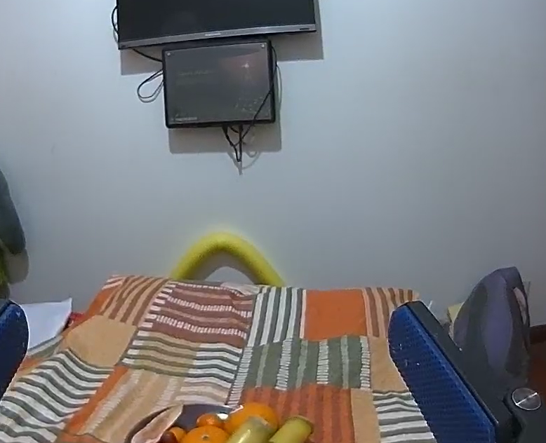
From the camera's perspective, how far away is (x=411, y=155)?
1531 millimetres

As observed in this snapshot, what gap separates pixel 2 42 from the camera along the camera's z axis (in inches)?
59.52

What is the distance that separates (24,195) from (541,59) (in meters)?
2.238

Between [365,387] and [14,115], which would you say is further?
[14,115]

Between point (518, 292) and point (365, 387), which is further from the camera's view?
point (518, 292)

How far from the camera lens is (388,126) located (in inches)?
59.56

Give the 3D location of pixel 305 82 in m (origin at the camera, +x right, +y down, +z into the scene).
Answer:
(0.125, -0.492, 1.496)

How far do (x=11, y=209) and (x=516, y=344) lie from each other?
2.044m

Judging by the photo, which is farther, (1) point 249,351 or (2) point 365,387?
(1) point 249,351

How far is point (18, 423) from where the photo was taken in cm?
47.2

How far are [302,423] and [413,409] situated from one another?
18.2 centimetres

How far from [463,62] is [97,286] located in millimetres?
1722

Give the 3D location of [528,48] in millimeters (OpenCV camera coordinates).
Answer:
(1039, -644, 1406)

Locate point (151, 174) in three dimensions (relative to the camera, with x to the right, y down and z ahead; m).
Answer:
(-0.459, -0.176, 1.604)

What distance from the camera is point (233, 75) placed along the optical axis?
4.682ft

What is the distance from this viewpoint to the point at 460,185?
1541 mm

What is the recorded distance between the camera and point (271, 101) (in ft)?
4.739

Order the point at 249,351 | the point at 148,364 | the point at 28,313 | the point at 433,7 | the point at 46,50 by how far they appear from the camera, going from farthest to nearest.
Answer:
the point at 46,50 > the point at 433,7 > the point at 28,313 > the point at 249,351 > the point at 148,364

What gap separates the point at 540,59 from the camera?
1.411m

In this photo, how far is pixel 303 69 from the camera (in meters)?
1.486

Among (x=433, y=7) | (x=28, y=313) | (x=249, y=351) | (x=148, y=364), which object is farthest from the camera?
(x=433, y=7)

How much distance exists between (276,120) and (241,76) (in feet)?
0.679

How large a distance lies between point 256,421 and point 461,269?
4.572ft
